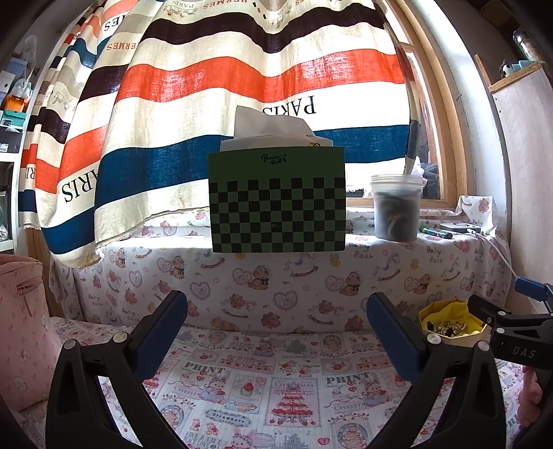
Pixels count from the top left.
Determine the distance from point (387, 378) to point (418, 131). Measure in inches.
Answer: Approximately 13.7 in.
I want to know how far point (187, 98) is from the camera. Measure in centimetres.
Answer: 25.3 cm from the camera.
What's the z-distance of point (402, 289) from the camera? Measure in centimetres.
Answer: Close to 27.9 cm.
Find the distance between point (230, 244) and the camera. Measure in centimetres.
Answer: 26.7 cm from the camera.
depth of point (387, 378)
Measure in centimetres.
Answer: Roughly 17.7 cm from the viewpoint.
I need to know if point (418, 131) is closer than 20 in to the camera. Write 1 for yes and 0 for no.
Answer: 1
